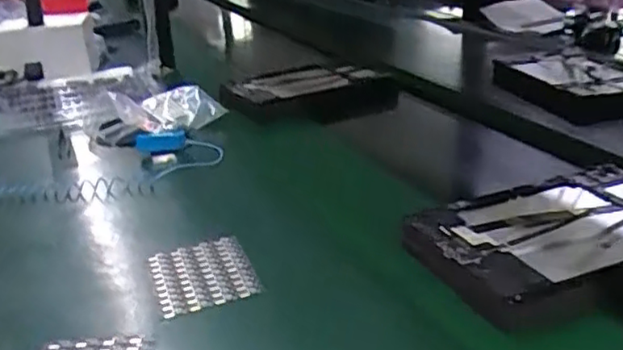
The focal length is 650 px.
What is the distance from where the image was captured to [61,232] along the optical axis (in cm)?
66.3

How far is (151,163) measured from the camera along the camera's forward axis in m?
0.782

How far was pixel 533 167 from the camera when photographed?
0.793 m

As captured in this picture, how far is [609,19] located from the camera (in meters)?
1.563

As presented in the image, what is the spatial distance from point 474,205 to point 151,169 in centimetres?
39.2

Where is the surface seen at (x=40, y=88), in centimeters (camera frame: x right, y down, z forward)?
(-44.3, -14.2, 106.1)

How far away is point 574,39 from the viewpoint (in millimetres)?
1359

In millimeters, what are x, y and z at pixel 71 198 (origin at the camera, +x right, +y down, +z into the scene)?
(-261, 26, 704)

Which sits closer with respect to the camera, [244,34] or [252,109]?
[252,109]

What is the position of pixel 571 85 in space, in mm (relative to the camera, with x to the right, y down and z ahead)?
(358, -123, 890)

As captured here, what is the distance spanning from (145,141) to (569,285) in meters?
0.520

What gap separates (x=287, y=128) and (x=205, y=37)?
1793mm

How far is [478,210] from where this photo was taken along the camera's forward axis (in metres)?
0.581

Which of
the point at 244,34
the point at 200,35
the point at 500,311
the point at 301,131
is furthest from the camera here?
the point at 200,35

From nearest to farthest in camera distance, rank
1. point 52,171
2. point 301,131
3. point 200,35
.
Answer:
point 52,171 → point 301,131 → point 200,35

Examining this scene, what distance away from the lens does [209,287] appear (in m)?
0.519

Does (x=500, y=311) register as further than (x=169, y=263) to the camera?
No

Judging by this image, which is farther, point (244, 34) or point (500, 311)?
point (244, 34)

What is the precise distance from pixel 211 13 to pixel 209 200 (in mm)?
1860

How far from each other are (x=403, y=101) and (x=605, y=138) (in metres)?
0.280

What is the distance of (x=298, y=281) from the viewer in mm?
769

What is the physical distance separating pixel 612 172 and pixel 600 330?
23.2 cm

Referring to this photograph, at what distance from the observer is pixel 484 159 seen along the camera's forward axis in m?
0.862
